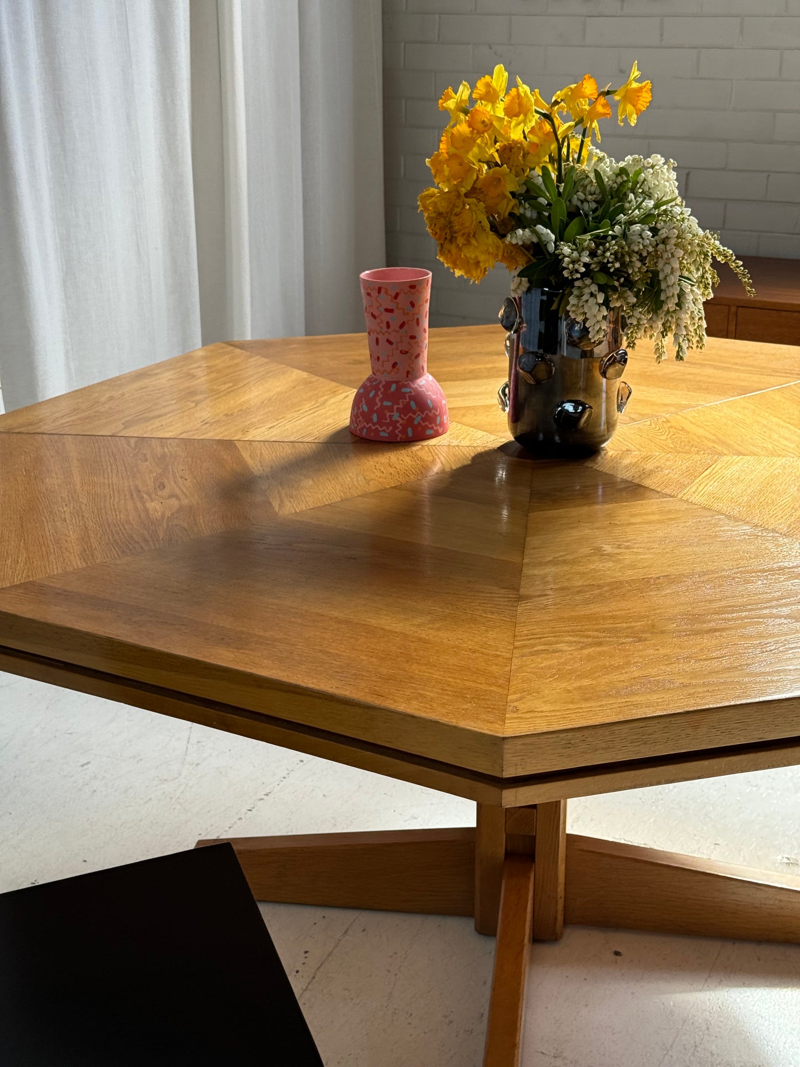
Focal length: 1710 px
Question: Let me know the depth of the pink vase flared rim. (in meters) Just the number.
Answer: 2.25

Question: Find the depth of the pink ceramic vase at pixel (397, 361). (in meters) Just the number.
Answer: 2.18

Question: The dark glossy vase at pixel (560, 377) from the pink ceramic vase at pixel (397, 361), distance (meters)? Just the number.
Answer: 0.22

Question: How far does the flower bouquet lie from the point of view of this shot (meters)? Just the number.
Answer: 2.02

